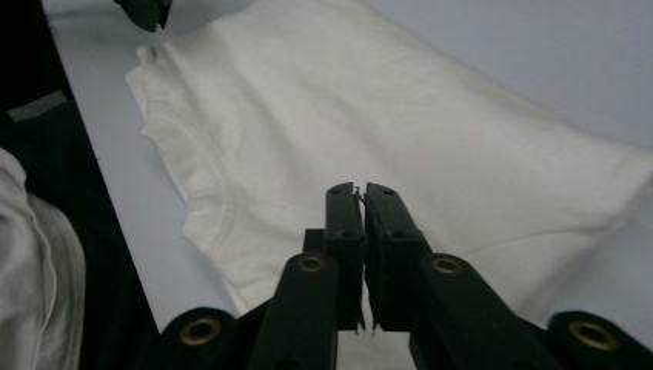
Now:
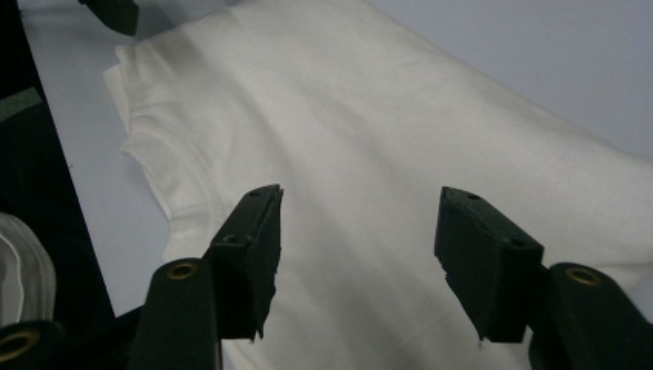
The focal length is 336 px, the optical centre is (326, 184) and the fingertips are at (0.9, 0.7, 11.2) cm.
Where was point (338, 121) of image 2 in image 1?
[335, 112]
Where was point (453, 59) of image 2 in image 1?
[441, 54]
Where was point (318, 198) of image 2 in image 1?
[317, 180]
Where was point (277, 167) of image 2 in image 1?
[282, 154]
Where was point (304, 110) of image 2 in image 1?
[305, 103]
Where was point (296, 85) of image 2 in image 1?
[298, 81]
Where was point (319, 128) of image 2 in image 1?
[318, 119]
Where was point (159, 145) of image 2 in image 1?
[178, 134]
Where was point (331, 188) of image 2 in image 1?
[329, 171]
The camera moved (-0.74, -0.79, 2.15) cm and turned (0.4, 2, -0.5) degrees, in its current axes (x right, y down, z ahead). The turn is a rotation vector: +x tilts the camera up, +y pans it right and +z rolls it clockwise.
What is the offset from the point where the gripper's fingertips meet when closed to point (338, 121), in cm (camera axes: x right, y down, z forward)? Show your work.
Match in image 1: (335, 112)
Lens distortion: small
With the camera's turn undone = (335, 112) rotated by (-0.4, -2, 0.5) degrees = (324, 115)
Disparity in x = 324 − 338 = -14 px
Pixels from centre = 324 − 326 = -2 px
Depth = (focal length × move right − pixels from centre × move ahead) / disparity = (336 × (-0.74) − (-2) × 2.15) / (-14) = (-248.64 − (-4.3)) / (-14) = -244.34 / (-14) = 17.5 cm
Right of the camera = (x − centre x) × depth / focal length = (338 − 326) × 17.5 / 336 = 0.6 cm
Down from the camera = (y − centre y) × depth / focal length = (121 − 184) × 17.5 / 336 = -3.3 cm
From the fingertips = (right, down, depth) − fingertips = (0.6, -3.3, 17.5) − (0.9, 0.7, 11.2) = (-0.3, -4.0, 6.3) cm
Between the fingers? no
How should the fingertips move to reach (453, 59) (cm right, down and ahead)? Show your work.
Match in image 1: (441, 54)
Lens distortion: small
With the camera's turn undone = (441, 54) rotated by (-0.4, -2, 0.5) degrees = (429, 59)
Disparity in x = 429 − 453 = -24 px
Pixels from centre = 429 − 326 = 103 px
Depth = (focal length × move right − pixels from centre × move ahead) / disparity = (336 × (-0.74) − 103 × 2.15) / (-24) = (-248.64 − 221.45) / (-24) = -470.09 / (-24) = 19.6 cm
Right of the camera = (x − centre x) × depth / focal length = (453 − 326) × 19.6 / 336 = 7.4 cm
Down from the camera = (y − centre y) × depth / focal length = (59 − 184) × 19.6 / 336 = -7.3 cm
From the fingertips = (right, down, depth) − fingertips = (7.4, -7.3, 19.6) − (0.9, 0.7, 11.2) = (6.5, -8.0, 8.4) cm
Between the fingers? no
